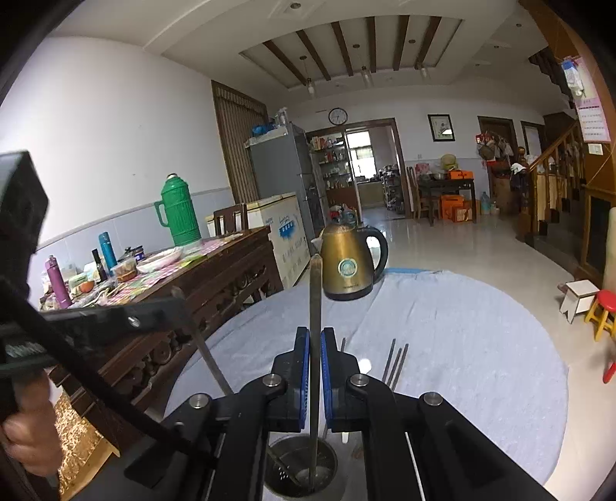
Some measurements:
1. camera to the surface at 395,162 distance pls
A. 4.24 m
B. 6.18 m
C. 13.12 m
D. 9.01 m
A
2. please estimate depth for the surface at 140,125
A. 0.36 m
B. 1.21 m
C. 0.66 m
B
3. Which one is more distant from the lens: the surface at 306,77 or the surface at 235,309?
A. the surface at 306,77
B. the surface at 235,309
A
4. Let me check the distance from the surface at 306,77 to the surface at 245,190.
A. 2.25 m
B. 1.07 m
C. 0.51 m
A
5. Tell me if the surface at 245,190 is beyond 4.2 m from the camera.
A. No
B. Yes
A
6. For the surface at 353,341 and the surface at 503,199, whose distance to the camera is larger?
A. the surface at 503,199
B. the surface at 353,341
A
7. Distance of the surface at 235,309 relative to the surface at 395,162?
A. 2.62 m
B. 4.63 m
B
